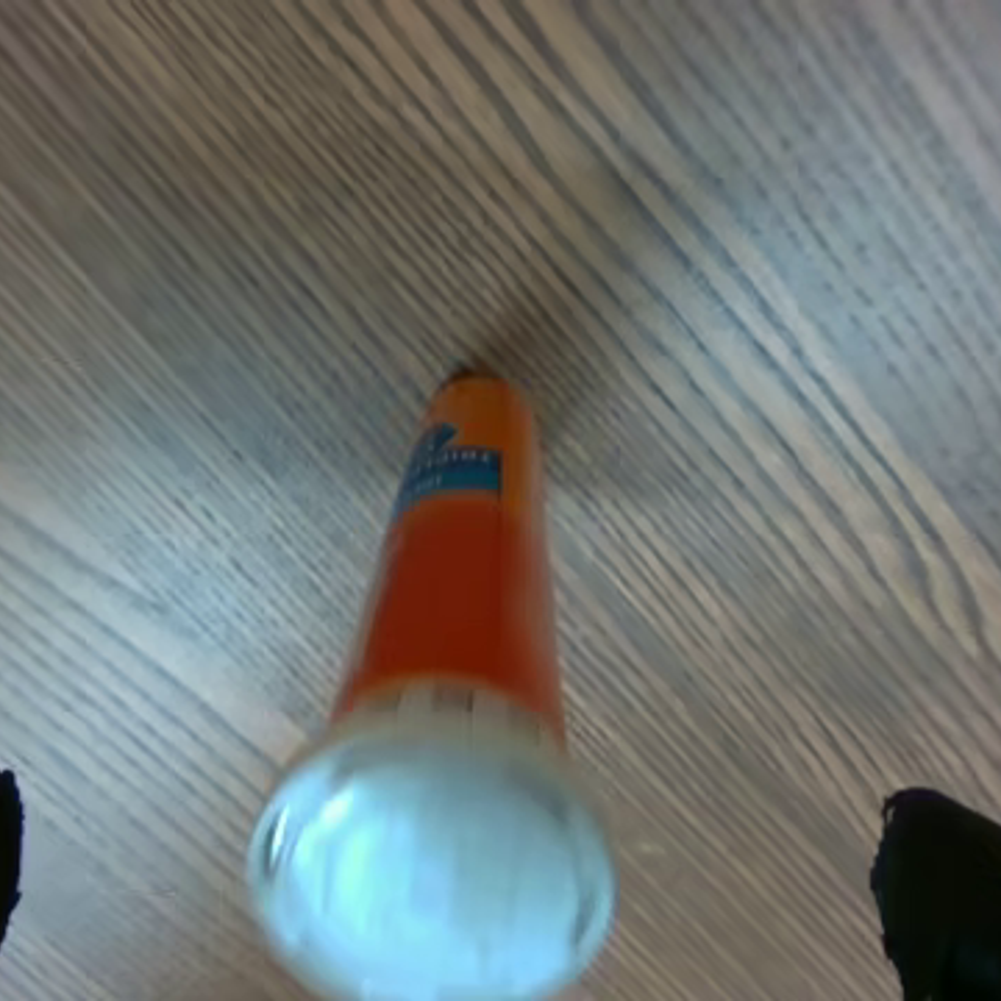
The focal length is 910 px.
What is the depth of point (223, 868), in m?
0.260
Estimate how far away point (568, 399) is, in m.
0.202
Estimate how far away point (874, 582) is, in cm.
21.3
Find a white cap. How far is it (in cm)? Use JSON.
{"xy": [432, 871], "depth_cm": 8.1}
